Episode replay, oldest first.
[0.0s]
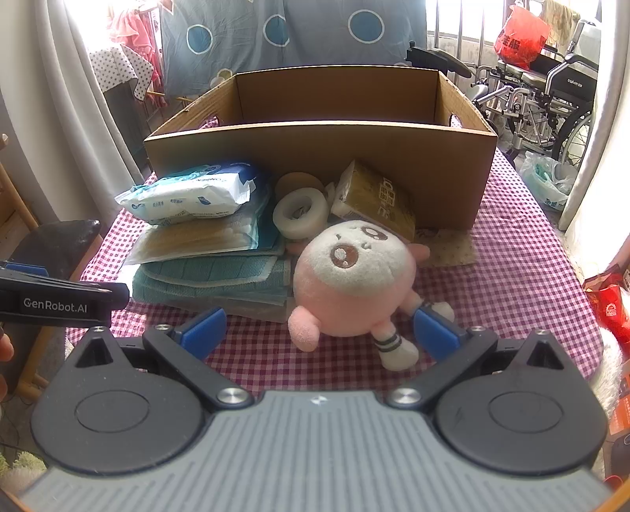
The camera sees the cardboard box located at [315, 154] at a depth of 26.0 cm.
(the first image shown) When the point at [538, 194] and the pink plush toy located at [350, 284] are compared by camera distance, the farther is the point at [538, 194].
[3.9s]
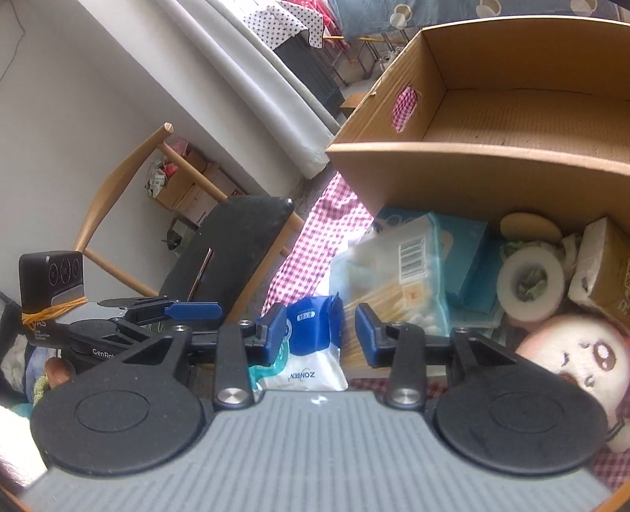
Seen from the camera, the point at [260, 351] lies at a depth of 9.9 cm.
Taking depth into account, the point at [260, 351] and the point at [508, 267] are 17.5 cm apart.
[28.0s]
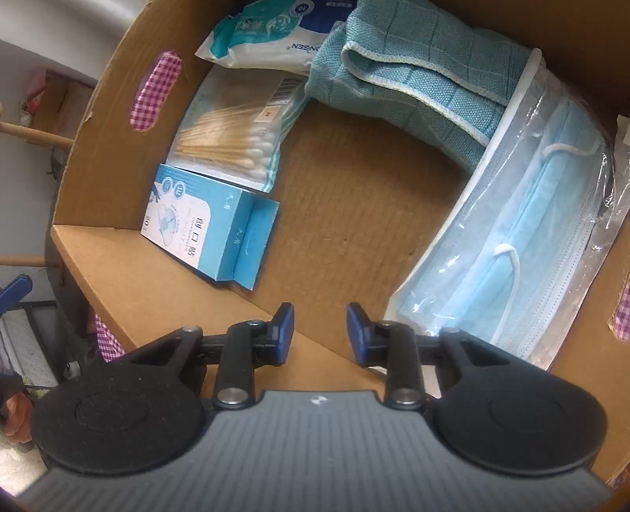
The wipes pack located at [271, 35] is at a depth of 18.5 cm.
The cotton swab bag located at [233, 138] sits 21.9 cm from the camera.
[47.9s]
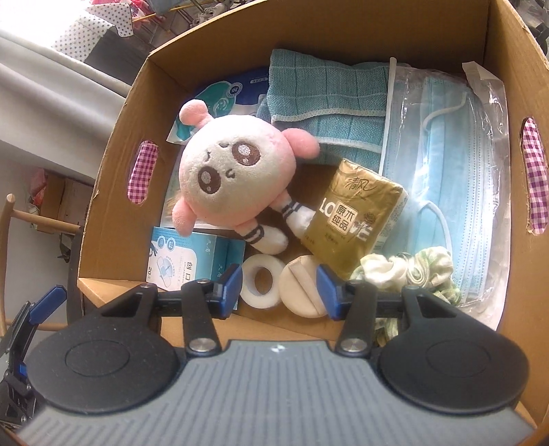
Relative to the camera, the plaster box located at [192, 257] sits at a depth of 25.8 cm.
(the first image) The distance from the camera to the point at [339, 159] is 26.0 cm.
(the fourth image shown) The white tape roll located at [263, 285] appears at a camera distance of 23.0 cm.
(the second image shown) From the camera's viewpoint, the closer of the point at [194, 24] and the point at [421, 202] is the point at [421, 202].
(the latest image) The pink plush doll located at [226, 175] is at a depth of 18.4 cm.
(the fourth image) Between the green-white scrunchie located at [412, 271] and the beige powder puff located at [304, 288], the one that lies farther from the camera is the beige powder puff.
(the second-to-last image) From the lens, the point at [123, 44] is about 15.8 cm away.
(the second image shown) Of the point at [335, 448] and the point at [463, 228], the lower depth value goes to the point at [335, 448].
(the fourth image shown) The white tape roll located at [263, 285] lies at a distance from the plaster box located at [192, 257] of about 8.3 cm.
